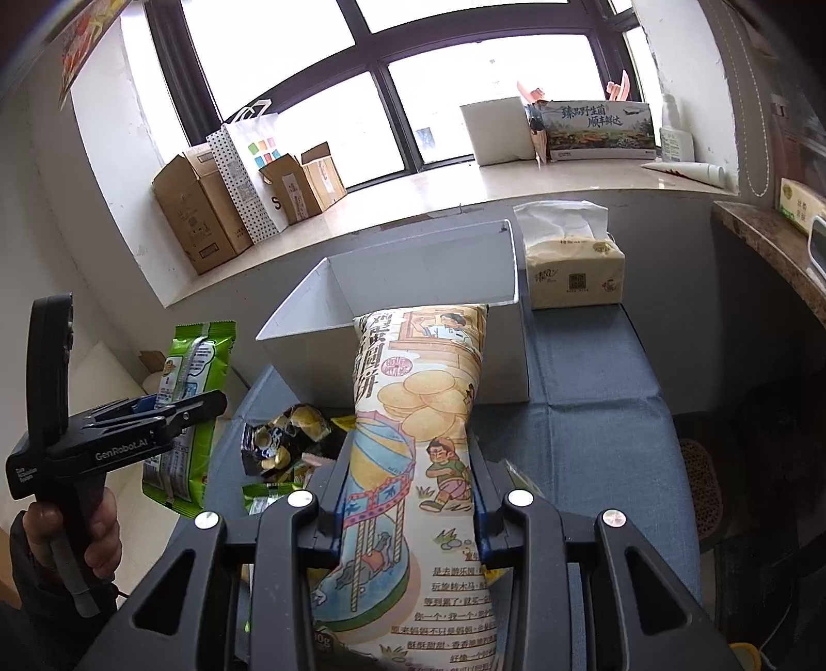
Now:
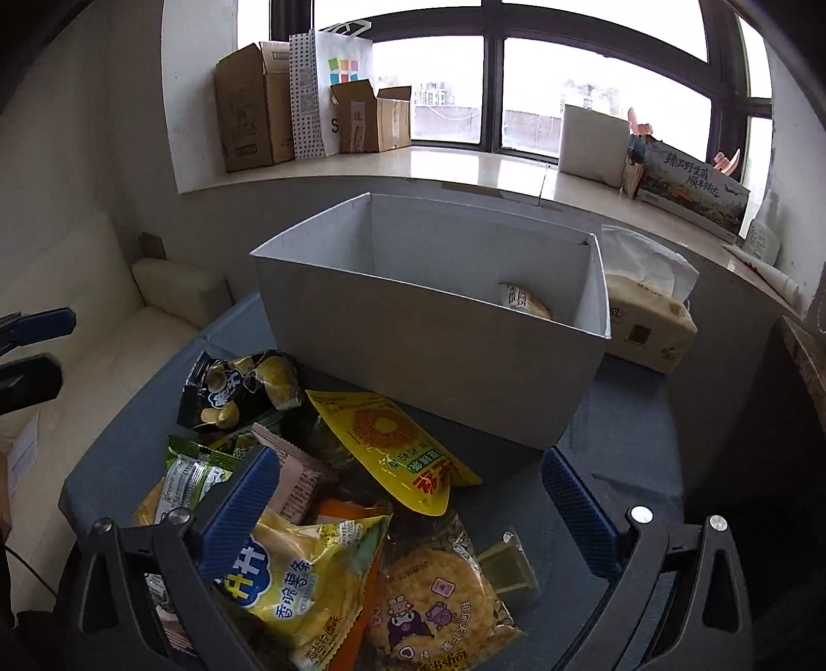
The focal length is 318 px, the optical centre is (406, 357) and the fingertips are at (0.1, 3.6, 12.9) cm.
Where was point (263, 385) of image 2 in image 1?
[299, 428]
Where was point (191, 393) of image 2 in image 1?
[247, 454]
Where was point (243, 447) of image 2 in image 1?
[300, 474]
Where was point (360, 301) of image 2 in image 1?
[348, 344]
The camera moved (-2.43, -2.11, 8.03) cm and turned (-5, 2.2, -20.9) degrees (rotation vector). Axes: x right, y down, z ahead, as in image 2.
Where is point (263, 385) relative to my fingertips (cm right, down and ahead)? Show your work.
In image 1: (299, 428)
Lens distortion: small
With the camera's turn undone = (299, 428) rotated by (5, -2.2, 20.9) degrees = (273, 356)
Disparity in y = 356 - 385 = -29 px
Pixels from centre = 356 - 357 = -1 px
Depth = (focal length · move down - pixels from centre · move ahead) / disparity = (318 · (-2.11) - (-1) · 8.03) / (-29) = (-670.98 - (-8.03)) / (-29) = -662.95 / (-29) = 22.9 cm
Right of the camera ≈ -11.2 cm
Down from the camera ≈ 2.2 cm
From the fingertips = (right, down, depth) - fingertips = (-11.2, 2.2, 22.9) - (0.1, 3.6, 12.9) = (-11.3, -1.4, 10.0) cm
Would the fingertips close on that exact spot? no
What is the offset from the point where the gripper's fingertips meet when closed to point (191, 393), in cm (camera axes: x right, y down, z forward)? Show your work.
In image 1: (247, 454)
Lens distortion: large, but it mostly cancels out here
With the camera's turn undone = (247, 454) rotated by (5, -2.2, 20.9) degrees = (215, 362)
Disparity in y = 362 - 393 = -31 px
Pixels from centre = 362 - 357 = 5 px
Depth = (focal length · move down - pixels from centre · move ahead) / disparity = (318 · (-2.11) - 5 · 8.03) / (-31) = (-670.98 - 40.15) / (-31) = -711.13 / (-31) = 22.9 cm
Right of the camera ≈ -18.7 cm
Down from the camera ≈ 3.1 cm
From the fingertips = (right, down, depth) - fingertips = (-18.7, 3.1, 22.9) - (0.1, 3.6, 12.9) = (-18.8, -0.5, 10.0) cm
Would the fingertips close on that exact spot? no
